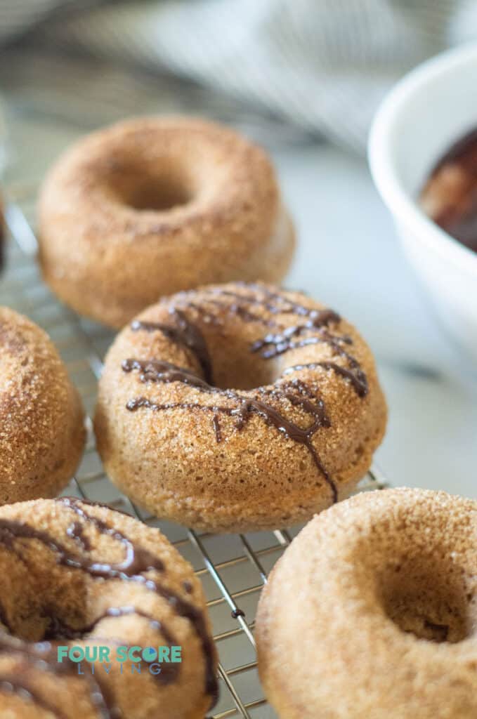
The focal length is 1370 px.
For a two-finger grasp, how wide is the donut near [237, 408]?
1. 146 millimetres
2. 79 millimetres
2. 79 millimetres
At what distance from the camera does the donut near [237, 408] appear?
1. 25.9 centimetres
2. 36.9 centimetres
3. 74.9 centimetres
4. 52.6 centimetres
2. 36.9 centimetres
